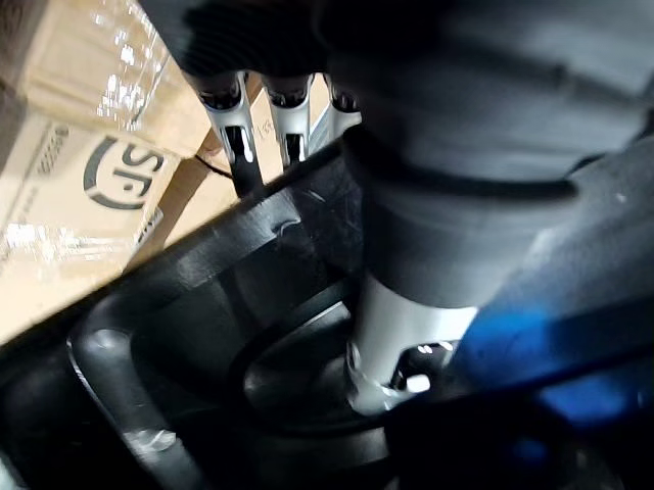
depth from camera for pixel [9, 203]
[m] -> 0.227
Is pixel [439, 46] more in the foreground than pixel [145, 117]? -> yes
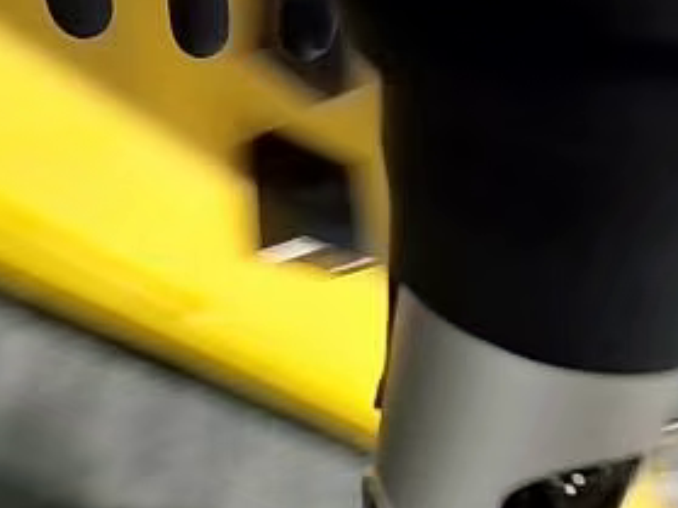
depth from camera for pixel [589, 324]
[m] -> 0.077
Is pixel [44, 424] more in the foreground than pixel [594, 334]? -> no
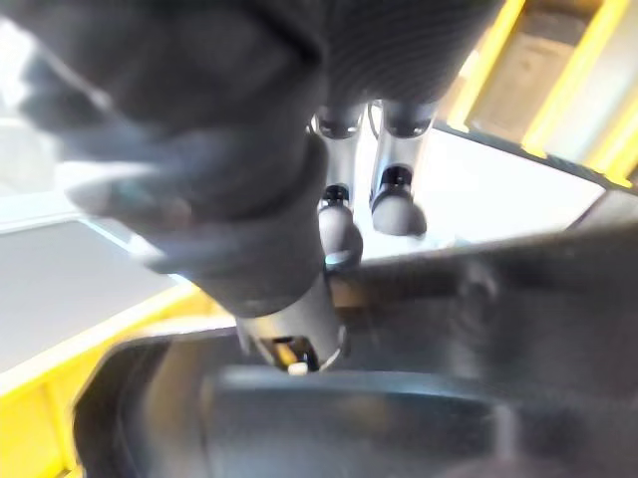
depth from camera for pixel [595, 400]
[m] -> 0.135
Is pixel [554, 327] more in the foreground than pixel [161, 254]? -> no
